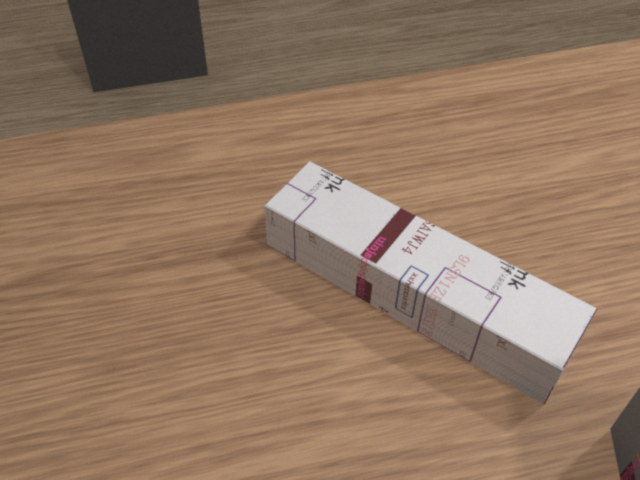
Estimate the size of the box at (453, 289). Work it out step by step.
Physical size: about 19.3 cm
Opposite edges: (279, 191), (571, 356)
Apparent size = sqrt((571 - 279)^2 + (356 - 191)^2) = 335 px
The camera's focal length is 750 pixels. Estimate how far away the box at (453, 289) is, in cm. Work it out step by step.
Distance from the camera = focal length * physical size / apparent size = 750 * 19.3 / 335 = 43.2 cm
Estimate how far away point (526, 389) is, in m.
0.418
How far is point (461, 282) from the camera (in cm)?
42.1
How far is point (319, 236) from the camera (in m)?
0.443
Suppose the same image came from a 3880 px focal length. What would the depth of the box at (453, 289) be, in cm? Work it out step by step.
Distance from the camera = focal length * physical size / apparent size = 3880 * 19.3 / 335 = 223.5 cm
